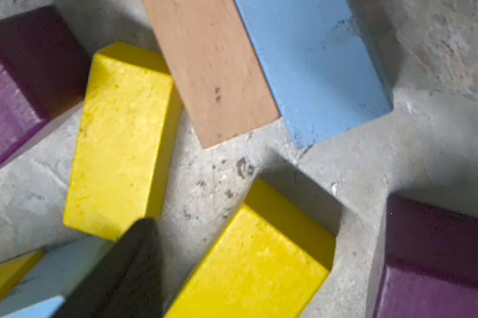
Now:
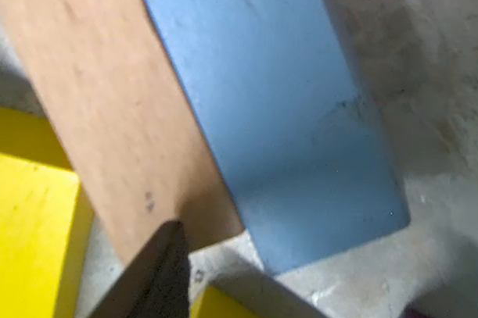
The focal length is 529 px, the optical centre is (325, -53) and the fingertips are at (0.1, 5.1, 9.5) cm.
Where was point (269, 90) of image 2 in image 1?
[294, 12]
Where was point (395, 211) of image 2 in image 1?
[383, 102]
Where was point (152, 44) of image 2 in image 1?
out of view
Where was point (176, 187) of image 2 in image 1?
[235, 84]
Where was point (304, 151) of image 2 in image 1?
[317, 55]
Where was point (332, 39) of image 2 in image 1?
out of view
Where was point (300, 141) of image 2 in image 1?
[315, 47]
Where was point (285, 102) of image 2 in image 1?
[304, 21]
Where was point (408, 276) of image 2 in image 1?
[402, 172]
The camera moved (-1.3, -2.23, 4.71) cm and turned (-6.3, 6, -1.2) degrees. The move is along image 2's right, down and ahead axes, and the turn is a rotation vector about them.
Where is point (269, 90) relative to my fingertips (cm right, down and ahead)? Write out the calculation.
In image 1: (294, 12)
Lens distortion: small
With the camera's turn undone = (294, 12) rotated by (6.3, -6, 1.2) degrees = (237, -47)
Parallax in y = -47 - 90 = -137 px
Pixels from centre = -47 - (-53) = 6 px
Depth = (focal length * move down - pixels from centre * move ahead) / parallax = (529 * (-2.23) - 6 * 4.71) / (-137) = (-1179.67 - 28.26) / (-137) = -1207.93 / (-137) = 8.8 cm
Right of the camera ≈ -0.9 cm
Down from the camera ≈ 2.2 cm
From the fingertips = (right, down, depth) - fingertips = (-0.9, 2.2, 8.8) - (0.1, 5.1, 9.5) = (-1.0, -2.9, -0.7) cm
Between the fingers? no
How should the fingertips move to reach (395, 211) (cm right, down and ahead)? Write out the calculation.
In image 1: (383, 102)
Lens distortion: small
With the camera's turn undone = (383, 102) rotated by (6.3, -6, 1.2) degrees = (324, 40)
Parallax in y = 40 - 211 = -171 px
Pixels from centre = 40 - (-53) = 93 px
Depth = (focal length * move down - pixels from centre * move ahead) / parallax = (529 * (-2.23) - 93 * 4.71) / (-171) = (-1179.67 - 438.03) / (-171) = -1617.7 / (-171) = 9.5 cm
Right of the camera ≈ 1.2 cm
Down from the camera ≈ 4.4 cm
From the fingertips = (right, down, depth) - fingertips = (1.2, 4.4, 9.5) - (0.1, 5.1, 9.5) = (1.1, -0.7, 0.0) cm
Between the fingers? yes
